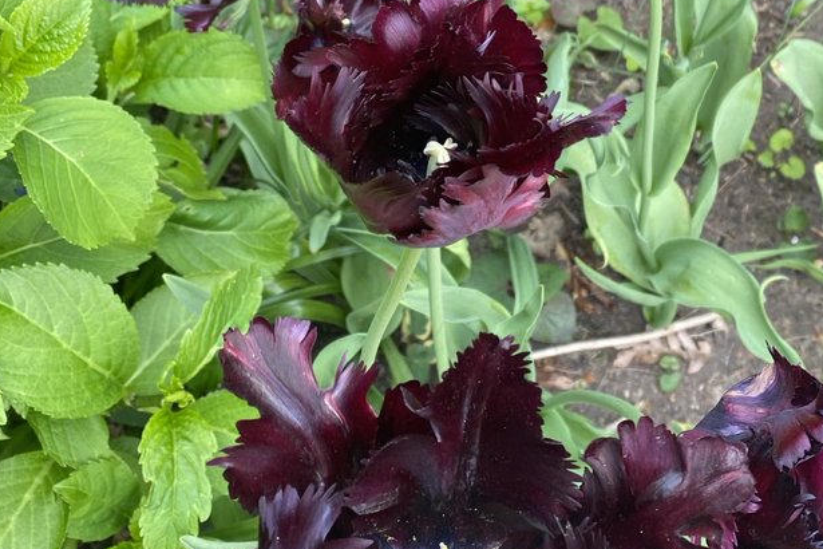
**Between the tulip stem at (657, 27) and the ruffled tulip petal at (291, 411), which is at greater depth?**
The tulip stem, by depth.

**What is the distance between the camera and the green hydrangea leaf at (3, 538)? No need to be exact.**
About 550 millimeters.

**I'm about to grab the ruffled tulip petal at (291, 411). How wide is it? No need to be exact.**
Approximately 47 millimeters.

